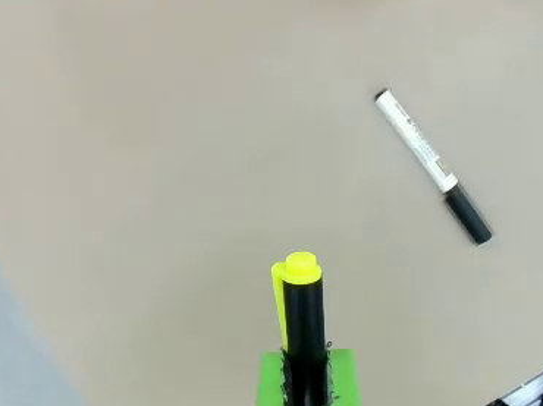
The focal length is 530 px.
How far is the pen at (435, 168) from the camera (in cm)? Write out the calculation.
Physical size ≈ 13.7 cm
Endpoints: (381, 91), (486, 240)
Apparent size = √((486 - 381)² + (240 - 91)²) = 182 px
Distance from the camera = focal length · physical size / apparent size = 530 · 13.7 / 182 = 39.9 cm
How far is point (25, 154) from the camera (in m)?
0.397
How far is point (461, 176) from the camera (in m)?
0.388
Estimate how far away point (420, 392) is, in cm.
41.5
